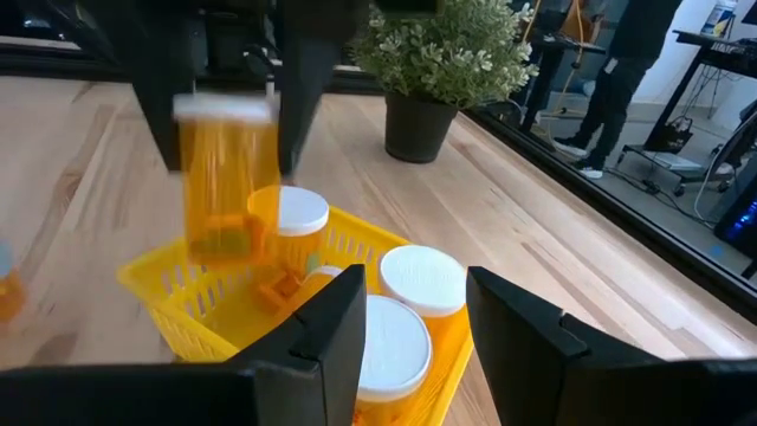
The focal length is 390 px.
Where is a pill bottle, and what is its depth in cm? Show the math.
Location: (227, 123)
Endpoints: (183, 181), (277, 175)
Size in pixels = sqrt((277 - 183)**2 + (181 - 175)**2) = 94 px
True size ~ 3.6 cm
Distance from the camera = focal length * true size / size in pixels = 390 * 3.6 / 94 = 14.9 cm
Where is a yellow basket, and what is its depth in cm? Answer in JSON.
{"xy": [206, 312], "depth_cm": 20.9}
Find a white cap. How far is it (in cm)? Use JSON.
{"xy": [398, 339], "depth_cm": 15.3}
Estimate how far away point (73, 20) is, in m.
0.456
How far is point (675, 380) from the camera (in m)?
0.039
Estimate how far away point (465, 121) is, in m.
0.621
